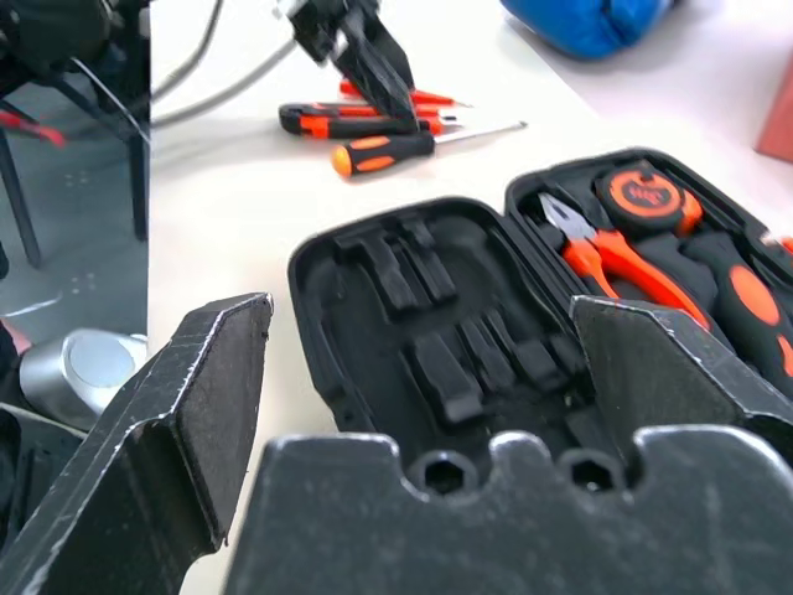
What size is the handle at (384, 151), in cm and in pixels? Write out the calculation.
Real span ≈ 8.5 cm
Opposite edges: (332, 163), (434, 140)
Apparent span = √((434 - 332)² + (163 - 140)²) = 105 px
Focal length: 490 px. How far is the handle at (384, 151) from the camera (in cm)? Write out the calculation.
Depth = focal length × real span / apparent span = 490 × 8.5 / 105 = 39.7 cm
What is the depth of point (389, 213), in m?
0.320
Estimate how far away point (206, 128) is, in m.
0.422
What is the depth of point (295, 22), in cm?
36.1
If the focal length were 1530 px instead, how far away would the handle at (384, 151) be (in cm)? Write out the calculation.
Depth = focal length × real span / apparent span = 1530 × 8.5 / 105 = 123.9 cm
